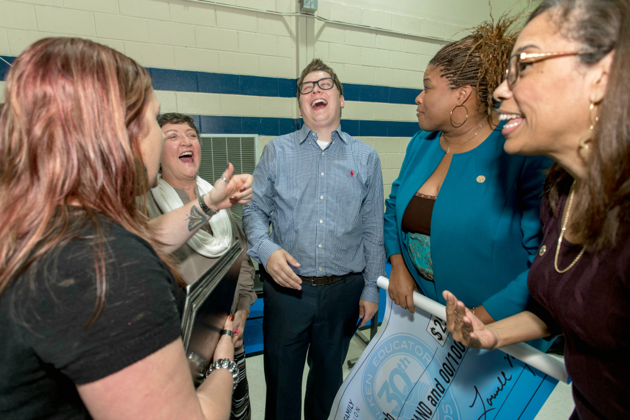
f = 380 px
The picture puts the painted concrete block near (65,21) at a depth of 7.5 ft.
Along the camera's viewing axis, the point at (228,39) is 8.7 ft out.
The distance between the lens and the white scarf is 4.9 ft.
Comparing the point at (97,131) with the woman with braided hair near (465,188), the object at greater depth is the woman with braided hair near (465,188).
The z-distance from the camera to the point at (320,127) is 5.3 ft.
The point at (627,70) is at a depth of 2.2 ft.
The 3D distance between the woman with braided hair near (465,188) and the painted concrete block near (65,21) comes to 8.2 ft.
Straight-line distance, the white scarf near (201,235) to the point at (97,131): 2.7 ft.
